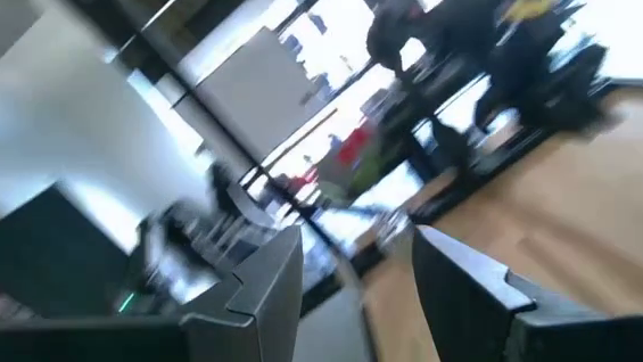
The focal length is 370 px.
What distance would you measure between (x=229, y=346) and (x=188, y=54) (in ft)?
13.214

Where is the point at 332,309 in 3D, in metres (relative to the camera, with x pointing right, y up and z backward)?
(0.029, -0.311, -0.900)

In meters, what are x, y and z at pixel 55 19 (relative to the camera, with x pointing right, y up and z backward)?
(-2.308, 1.397, -3.225)

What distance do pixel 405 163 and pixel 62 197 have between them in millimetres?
2497

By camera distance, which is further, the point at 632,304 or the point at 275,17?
the point at 275,17

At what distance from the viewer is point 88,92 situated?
11.060 ft

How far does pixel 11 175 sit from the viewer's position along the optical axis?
8.998 ft

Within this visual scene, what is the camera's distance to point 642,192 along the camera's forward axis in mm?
551

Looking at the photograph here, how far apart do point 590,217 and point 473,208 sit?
252mm

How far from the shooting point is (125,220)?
3337 millimetres

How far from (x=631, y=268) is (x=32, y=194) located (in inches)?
135.56

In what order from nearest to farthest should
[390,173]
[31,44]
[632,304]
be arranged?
[632,304] < [390,173] < [31,44]

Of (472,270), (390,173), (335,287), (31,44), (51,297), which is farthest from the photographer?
(31,44)

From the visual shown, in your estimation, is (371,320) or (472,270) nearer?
(472,270)

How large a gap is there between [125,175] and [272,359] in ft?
12.756

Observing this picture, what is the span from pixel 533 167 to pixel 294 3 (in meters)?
3.295

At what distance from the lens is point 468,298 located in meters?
0.072

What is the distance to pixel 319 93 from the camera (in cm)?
339.7

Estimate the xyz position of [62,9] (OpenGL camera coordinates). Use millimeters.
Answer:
(-2241, 1480, -3211)

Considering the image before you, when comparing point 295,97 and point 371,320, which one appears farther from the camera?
point 295,97

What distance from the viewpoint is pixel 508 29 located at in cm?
40.2

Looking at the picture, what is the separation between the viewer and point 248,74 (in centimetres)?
332.2

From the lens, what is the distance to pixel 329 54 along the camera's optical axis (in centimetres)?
348.3
